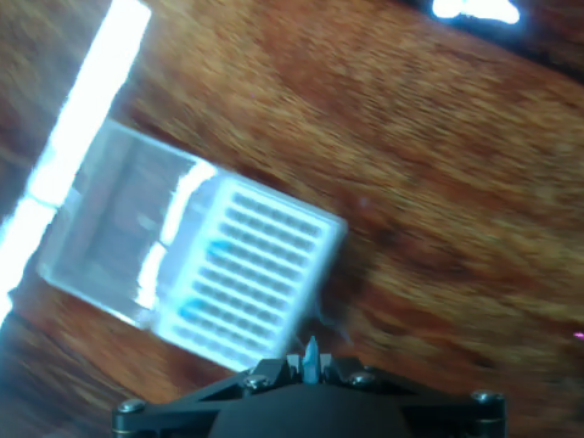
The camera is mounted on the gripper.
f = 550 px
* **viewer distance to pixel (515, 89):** 0.388 meters
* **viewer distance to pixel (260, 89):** 0.409 meters
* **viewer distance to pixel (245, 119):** 0.411 meters
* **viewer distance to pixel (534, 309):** 0.395 meters
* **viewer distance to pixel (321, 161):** 0.406 meters
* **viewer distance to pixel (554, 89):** 0.385 meters
